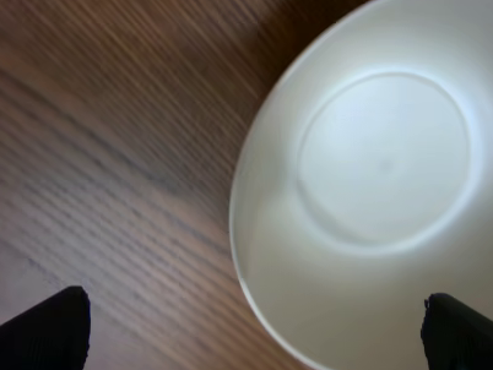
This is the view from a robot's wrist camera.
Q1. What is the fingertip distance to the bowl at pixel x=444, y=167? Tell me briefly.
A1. From the end effector fingertips to the bowl at pixel x=444, y=167 it is 0.162m.

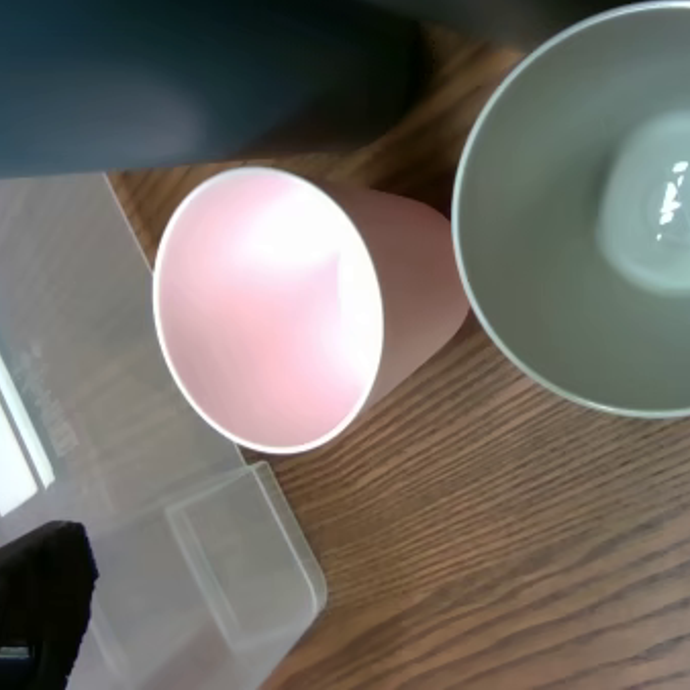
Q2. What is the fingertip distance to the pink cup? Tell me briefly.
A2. From the end effector fingertips to the pink cup it is 0.139m.

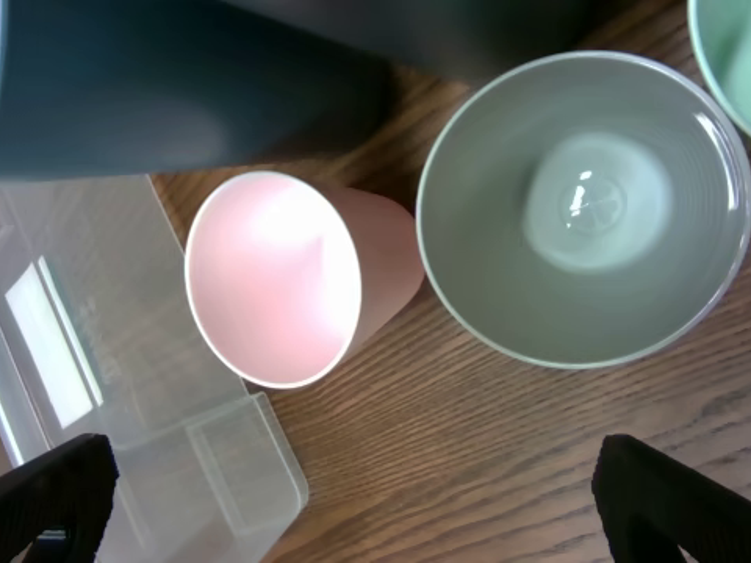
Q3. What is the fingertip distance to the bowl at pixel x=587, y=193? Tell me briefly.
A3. From the end effector fingertips to the bowl at pixel x=587, y=193 it is 0.150m.

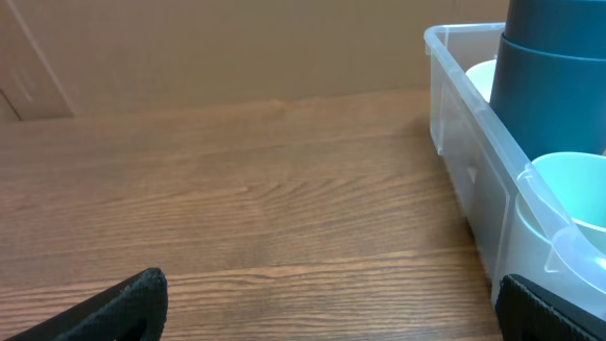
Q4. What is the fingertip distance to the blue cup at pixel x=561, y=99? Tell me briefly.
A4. From the end effector fingertips to the blue cup at pixel x=561, y=99 it is 0.196m.

